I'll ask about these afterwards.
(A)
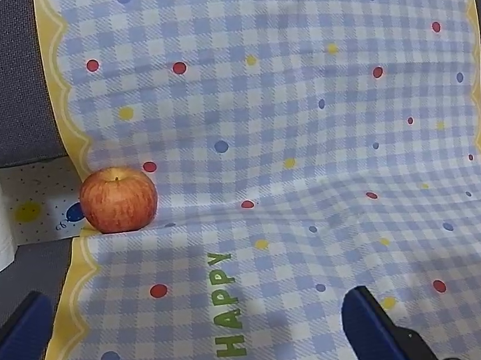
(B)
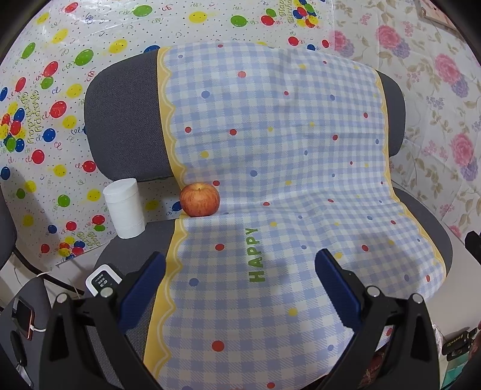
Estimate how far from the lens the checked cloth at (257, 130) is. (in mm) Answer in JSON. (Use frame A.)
{"answer_mm": 378}
